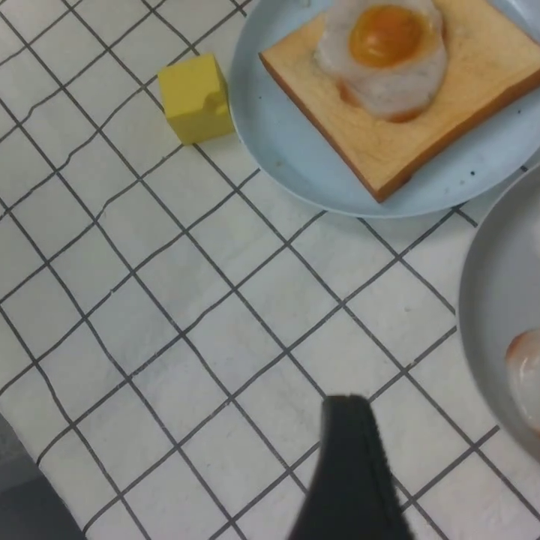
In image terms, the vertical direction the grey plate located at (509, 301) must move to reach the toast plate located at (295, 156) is up.
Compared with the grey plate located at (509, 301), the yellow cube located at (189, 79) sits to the left in the photo.
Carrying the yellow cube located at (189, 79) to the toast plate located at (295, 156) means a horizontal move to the right in the frame.
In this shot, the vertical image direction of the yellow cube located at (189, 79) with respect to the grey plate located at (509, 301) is up.
